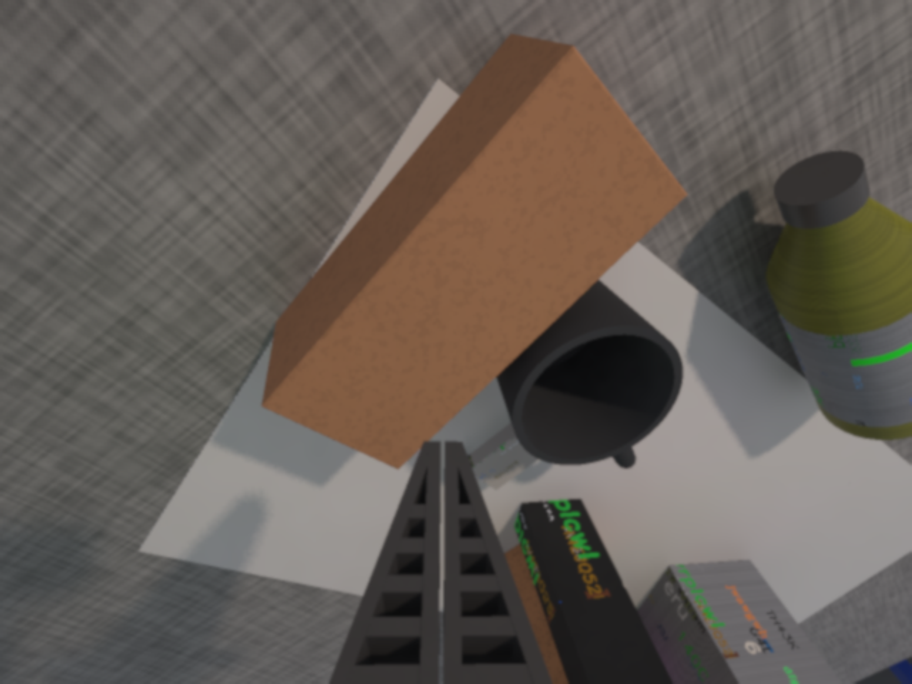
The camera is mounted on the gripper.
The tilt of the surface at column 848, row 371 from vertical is 41 degrees.
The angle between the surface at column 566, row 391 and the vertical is 3 degrees.
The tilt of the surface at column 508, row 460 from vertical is 90 degrees.
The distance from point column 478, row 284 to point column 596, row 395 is 107 millimetres.
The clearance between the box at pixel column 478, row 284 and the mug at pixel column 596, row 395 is 5 millimetres.
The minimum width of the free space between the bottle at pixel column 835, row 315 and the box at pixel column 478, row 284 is 67 millimetres.
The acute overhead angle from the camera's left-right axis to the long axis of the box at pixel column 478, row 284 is 47 degrees.
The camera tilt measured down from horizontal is 54 degrees.
